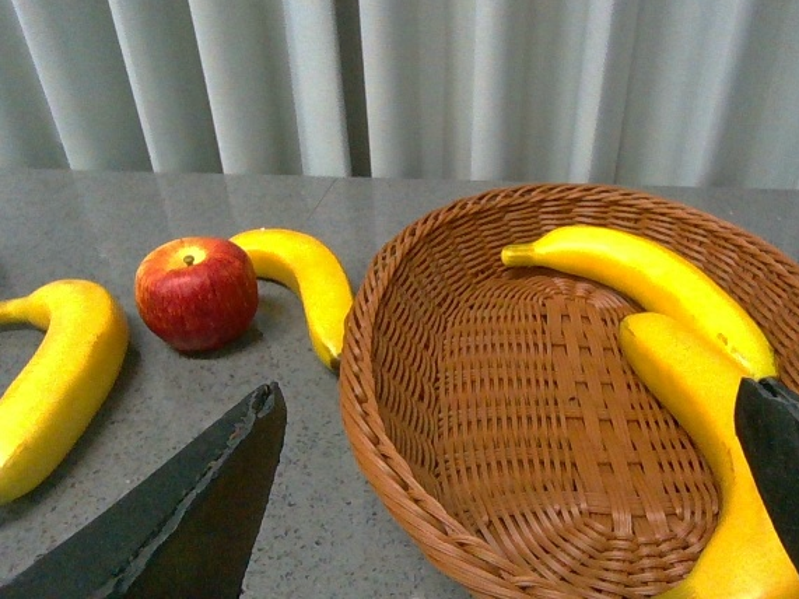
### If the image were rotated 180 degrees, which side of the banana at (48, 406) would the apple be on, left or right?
Left.

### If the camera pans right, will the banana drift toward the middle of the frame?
No.

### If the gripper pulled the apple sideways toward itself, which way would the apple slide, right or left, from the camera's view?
Right.

